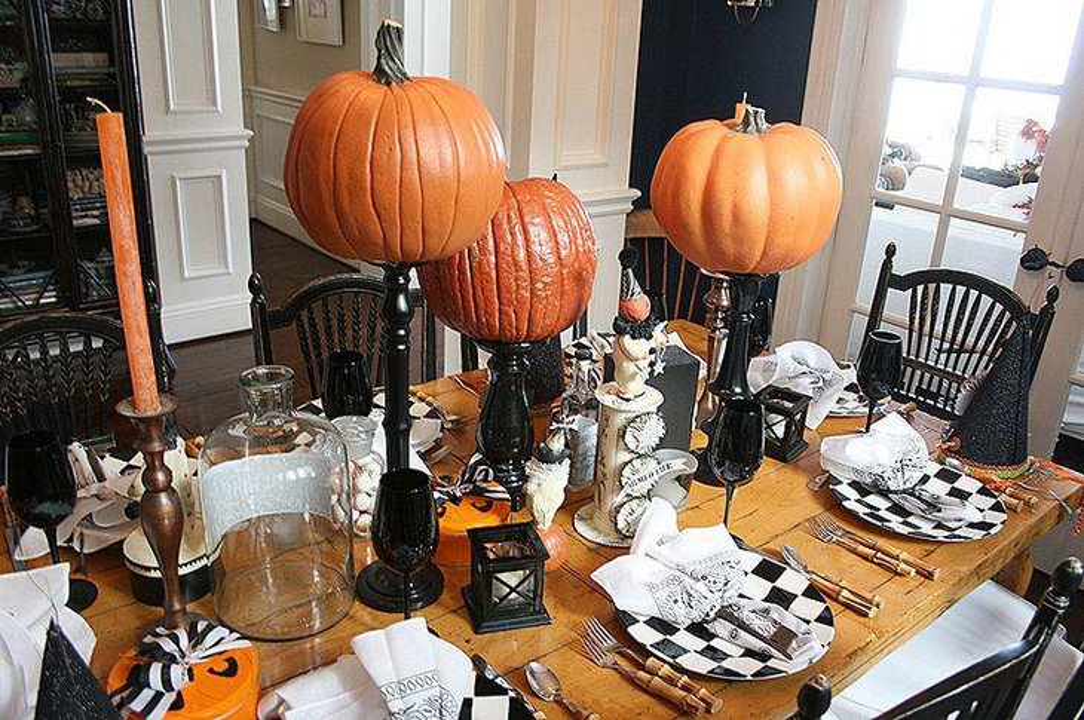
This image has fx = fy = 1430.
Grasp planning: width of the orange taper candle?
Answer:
about 0.02 m
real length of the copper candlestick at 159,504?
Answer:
about 0.23 m
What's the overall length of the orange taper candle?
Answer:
about 0.28 m
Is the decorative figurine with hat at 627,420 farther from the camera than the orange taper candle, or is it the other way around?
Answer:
the decorative figurine with hat
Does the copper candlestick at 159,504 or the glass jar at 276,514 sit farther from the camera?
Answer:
the glass jar
